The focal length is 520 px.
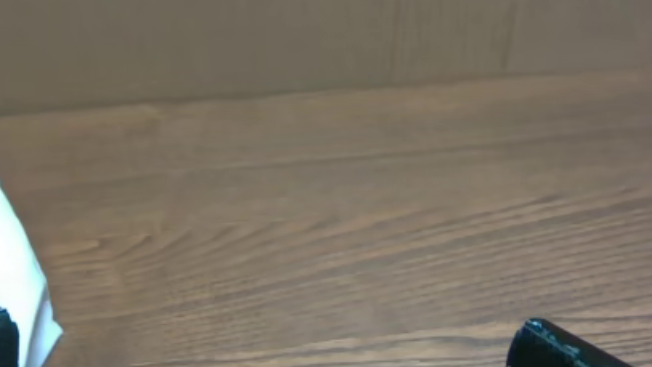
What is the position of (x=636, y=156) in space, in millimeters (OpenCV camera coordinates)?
(282, -26, 506)

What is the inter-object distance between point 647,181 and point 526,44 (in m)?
0.252

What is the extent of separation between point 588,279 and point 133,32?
1.572ft

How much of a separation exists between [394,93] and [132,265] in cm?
37.8

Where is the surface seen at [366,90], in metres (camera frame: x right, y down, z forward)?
(0.047, -0.112, 0.631)

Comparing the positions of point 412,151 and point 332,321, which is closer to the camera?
point 332,321

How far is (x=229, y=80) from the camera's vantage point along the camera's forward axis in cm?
59.8

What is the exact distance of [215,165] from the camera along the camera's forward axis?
0.476 metres

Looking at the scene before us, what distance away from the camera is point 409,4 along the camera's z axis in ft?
1.946

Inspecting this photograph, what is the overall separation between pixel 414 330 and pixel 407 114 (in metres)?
0.303

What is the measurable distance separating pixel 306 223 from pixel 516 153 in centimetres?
22.5

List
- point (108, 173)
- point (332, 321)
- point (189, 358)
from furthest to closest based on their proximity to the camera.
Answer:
point (108, 173) > point (332, 321) > point (189, 358)

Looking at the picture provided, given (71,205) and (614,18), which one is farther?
(614,18)

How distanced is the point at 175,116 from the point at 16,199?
7.66 inches

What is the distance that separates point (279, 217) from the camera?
16.29 inches

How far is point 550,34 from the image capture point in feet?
2.146

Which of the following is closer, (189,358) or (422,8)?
(189,358)

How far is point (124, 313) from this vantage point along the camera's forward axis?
32.3 centimetres

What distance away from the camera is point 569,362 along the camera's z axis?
0.273ft

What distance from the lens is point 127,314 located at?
0.321 meters

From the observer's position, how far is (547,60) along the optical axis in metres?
0.672

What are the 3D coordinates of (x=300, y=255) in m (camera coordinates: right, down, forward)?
(-0.019, 0.051, 0.376)

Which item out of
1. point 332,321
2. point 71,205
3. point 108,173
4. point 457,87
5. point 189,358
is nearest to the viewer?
point 189,358
